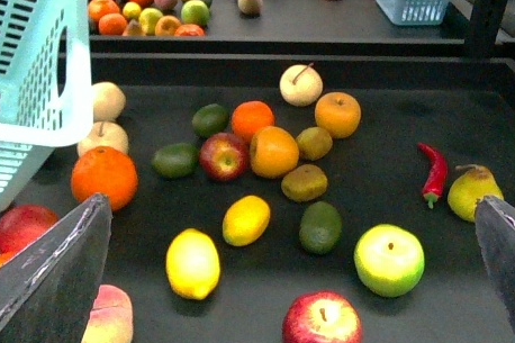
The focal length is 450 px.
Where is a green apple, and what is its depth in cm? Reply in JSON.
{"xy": [388, 259], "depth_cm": 53.9}
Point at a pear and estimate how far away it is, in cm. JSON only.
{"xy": [472, 191], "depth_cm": 65.1}
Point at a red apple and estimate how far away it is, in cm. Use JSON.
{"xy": [323, 332], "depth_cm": 45.0}
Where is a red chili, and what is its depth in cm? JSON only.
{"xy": [433, 172], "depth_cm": 72.9}
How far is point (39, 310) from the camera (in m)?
0.072
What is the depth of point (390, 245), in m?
0.555
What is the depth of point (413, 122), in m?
0.881
